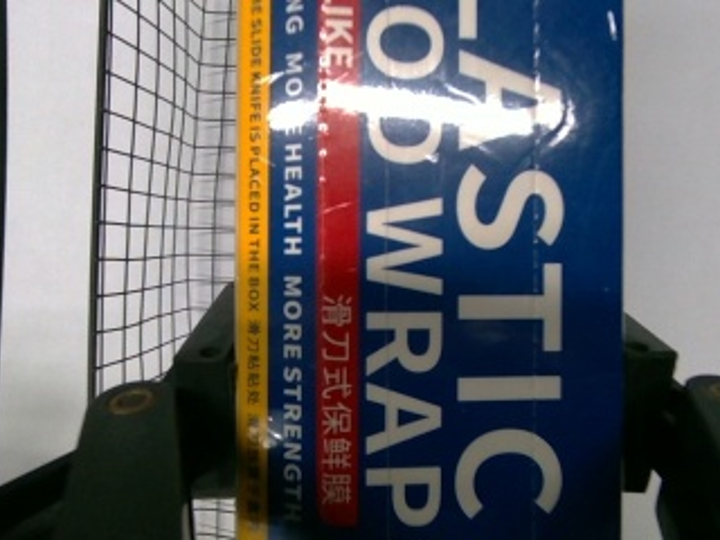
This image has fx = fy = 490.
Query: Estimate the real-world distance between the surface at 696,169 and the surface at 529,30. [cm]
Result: It comes to 18 cm.
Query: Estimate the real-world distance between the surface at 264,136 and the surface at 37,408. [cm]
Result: It comes to 29 cm.
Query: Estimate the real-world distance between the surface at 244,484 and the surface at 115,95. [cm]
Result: It comes to 25 cm.
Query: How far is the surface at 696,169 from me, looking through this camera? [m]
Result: It's roughly 0.20 m from the lens.
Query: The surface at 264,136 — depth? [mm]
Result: The surface at 264,136 sits about 57 mm away.
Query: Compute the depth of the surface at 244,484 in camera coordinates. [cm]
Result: About 6 cm from the camera.
